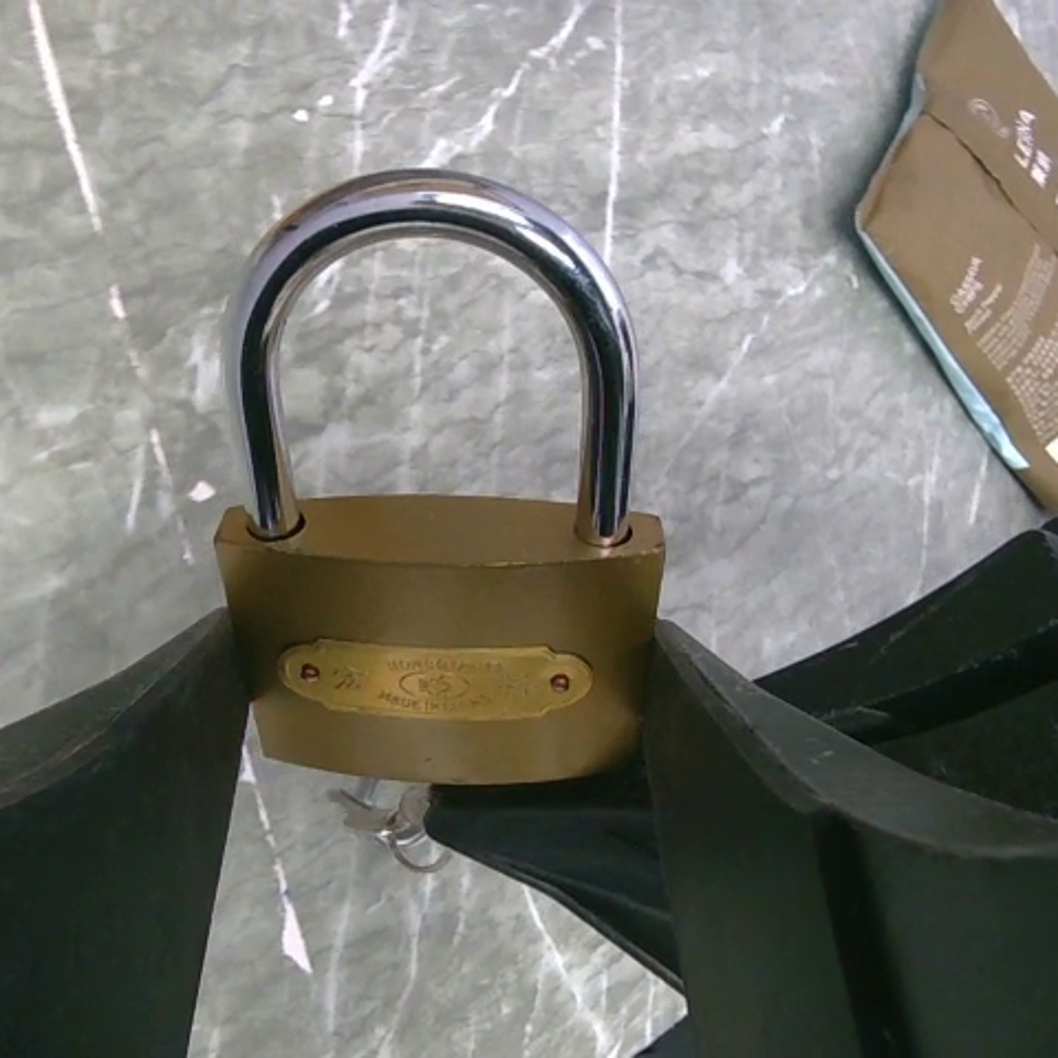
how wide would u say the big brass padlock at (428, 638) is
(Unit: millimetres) 52 millimetres
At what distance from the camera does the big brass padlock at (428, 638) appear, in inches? 5.1 inches
